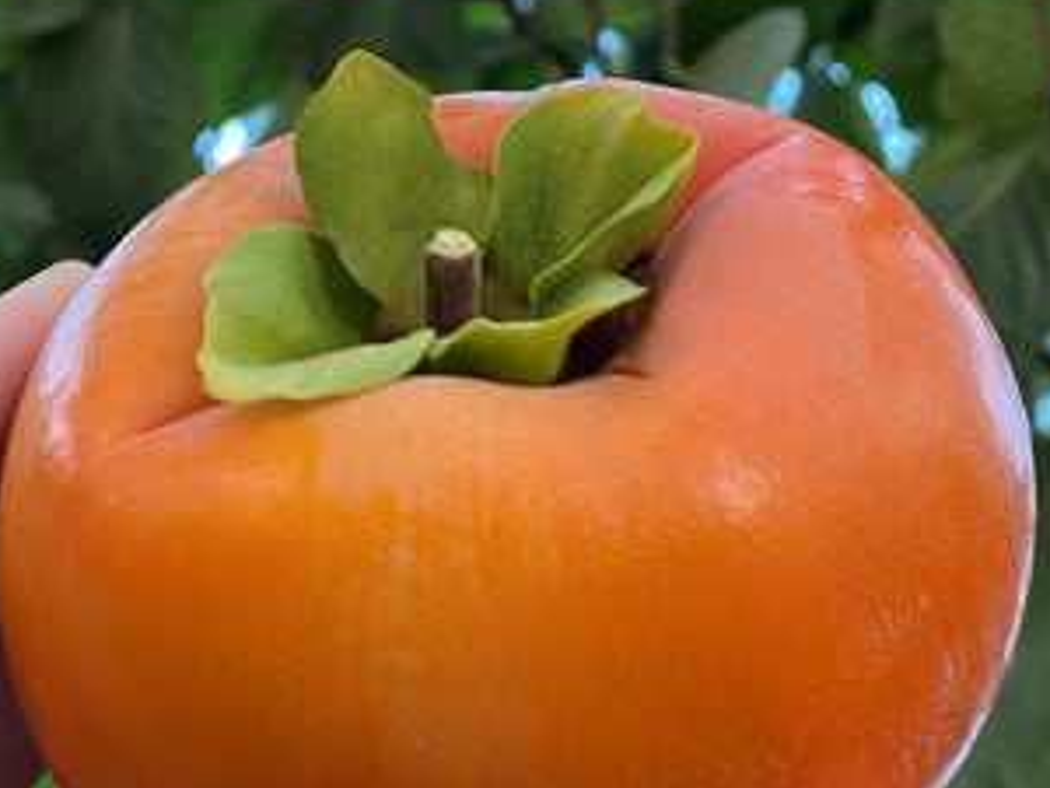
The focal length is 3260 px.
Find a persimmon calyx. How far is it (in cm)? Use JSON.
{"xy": [439, 243], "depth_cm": 27.5}
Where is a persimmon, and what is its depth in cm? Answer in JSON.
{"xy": [509, 562], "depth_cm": 25.5}
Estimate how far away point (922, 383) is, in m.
0.275
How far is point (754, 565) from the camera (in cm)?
25.9
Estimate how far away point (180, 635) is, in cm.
26.0
